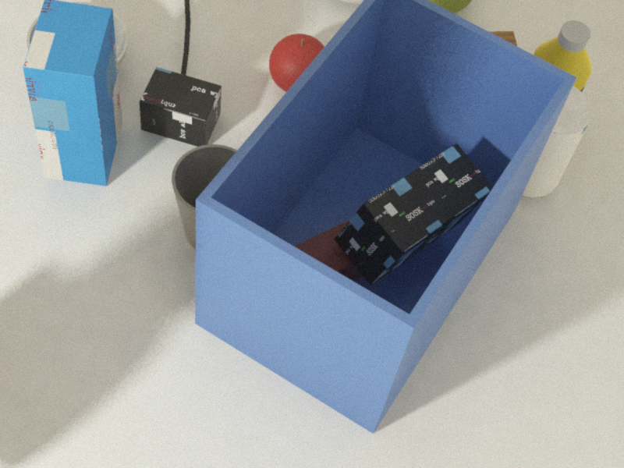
Prompt: What is the depth value of the surface at x=5, y=51, in cm?
Response: 121.7 centimeters.

Prompt: What's the z-distance of the box at x=180, y=107 from the camera, in cm?
Response: 113.8 centimeters.

Prompt: So how far away from us is the surface at x=132, y=2 in this picture, in cm?
Response: 127.1 centimeters.

Prompt: Guess how far the surface at x=420, y=214 is from the lens. Measure in cm.
Response: 101.2 centimeters.

Prompt: How far is the surface at x=420, y=214 to the box at x=180, y=107, in cm?
Response: 28.8 centimeters.

Prompt: 200 centimeters: is the surface at x=200, y=88 farther than that from the camera? (yes/no)
Response: No.

Prompt: What depth does the camera see the surface at x=221, y=97 at, in cm?
Response: 121.2 centimeters.

